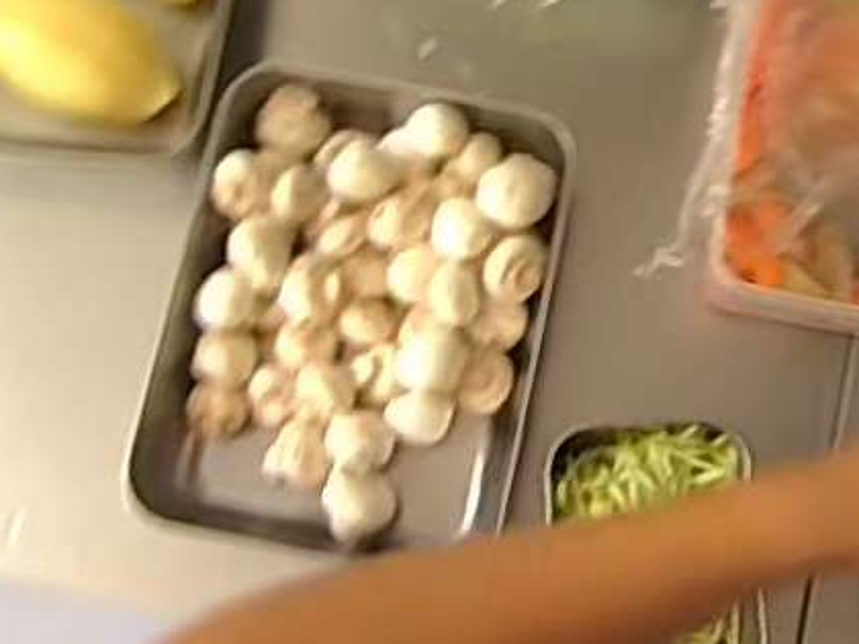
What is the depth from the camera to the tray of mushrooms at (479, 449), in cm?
70.0
